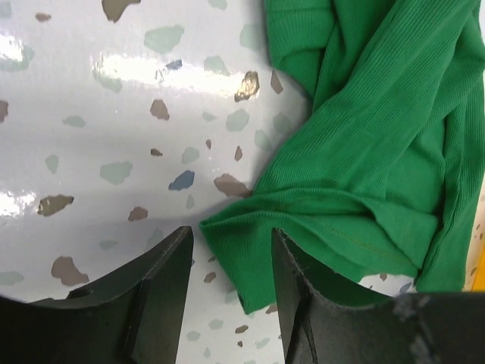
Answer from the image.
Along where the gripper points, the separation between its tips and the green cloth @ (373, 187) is 2.4 in.
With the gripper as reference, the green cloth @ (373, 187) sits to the right.
